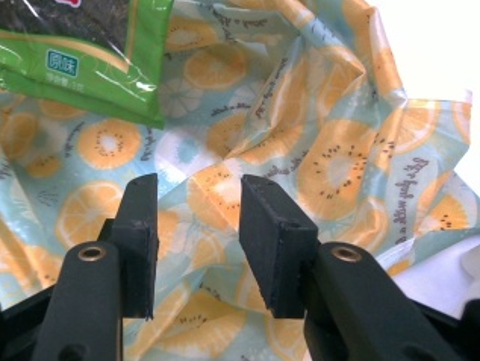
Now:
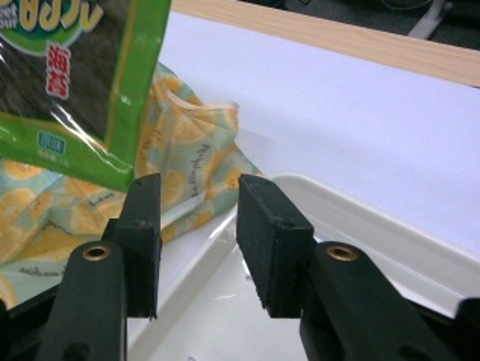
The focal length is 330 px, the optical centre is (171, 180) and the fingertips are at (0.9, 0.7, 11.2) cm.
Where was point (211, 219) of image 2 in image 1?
[406, 268]
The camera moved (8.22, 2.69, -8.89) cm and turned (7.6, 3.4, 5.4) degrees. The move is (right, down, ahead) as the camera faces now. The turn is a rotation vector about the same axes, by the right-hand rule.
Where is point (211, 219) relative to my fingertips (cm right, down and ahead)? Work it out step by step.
In image 1: (406, 268)
Lens distortion: small
Corrected for the turn = (406, 268) rotated by (-7.6, -3.4, -5.4) degrees = (395, 290)
Shift in x = 395 - 211 = 184 px
Pixels from centre = 395 - 171 = 224 px
Depth = (focal length * move right - pixels from centre * move ahead) / shift = (330 * 8.22 - 224 * (-8.89)) / 184 = (2712.6 - (-1991.36)) / 184 = 4703.96 / 184 = 25.6 cm
Right of the camera = (x - centre x) * depth / focal length = (211 - 171) * 25.6 / 330 = 3.1 cm
Down from the camera = (y - centre y) * depth / focal length = (219 - 180) * 25.6 / 330 = 3.0 cm
From the fingertips = (right, down, depth) - fingertips = (3.1, 3.0, 25.6) - (0.9, 0.7, 11.2) = (2.2, 2.3, 14.4) cm
Would the fingertips close on that exact spot? no
